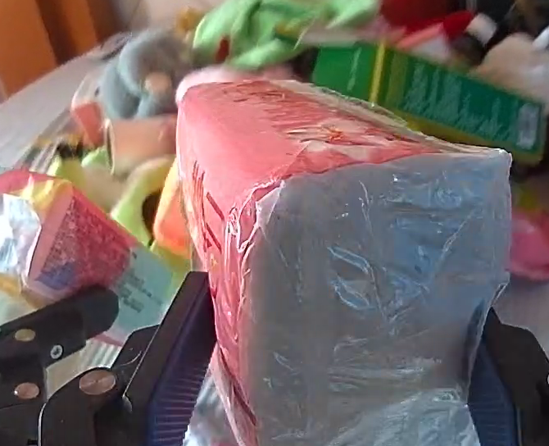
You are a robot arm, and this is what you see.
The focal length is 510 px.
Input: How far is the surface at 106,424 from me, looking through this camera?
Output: 7.4 centimetres
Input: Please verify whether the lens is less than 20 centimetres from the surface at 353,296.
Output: yes
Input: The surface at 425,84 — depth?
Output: 33.3 centimetres
